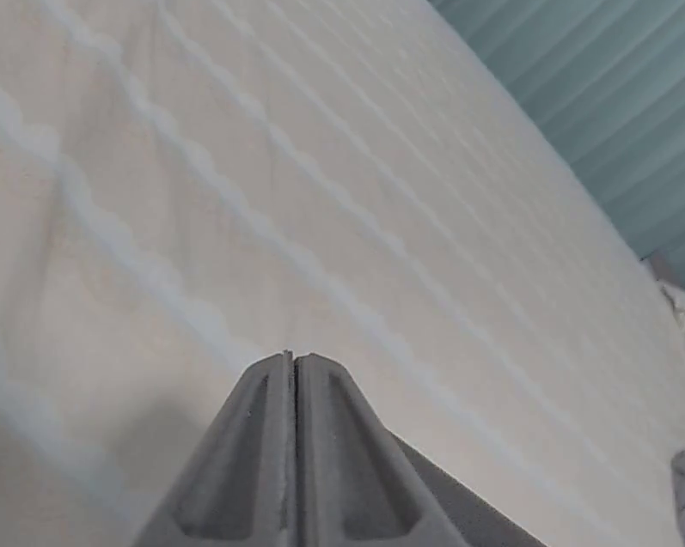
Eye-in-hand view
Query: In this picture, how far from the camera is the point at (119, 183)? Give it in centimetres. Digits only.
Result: 19.4
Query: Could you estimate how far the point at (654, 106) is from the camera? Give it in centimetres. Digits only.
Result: 125.9
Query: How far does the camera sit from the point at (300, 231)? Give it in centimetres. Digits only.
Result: 27.3
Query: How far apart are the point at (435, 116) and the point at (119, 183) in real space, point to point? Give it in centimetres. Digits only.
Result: 44.9
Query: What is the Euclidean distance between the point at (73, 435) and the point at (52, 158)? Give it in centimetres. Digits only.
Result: 11.6
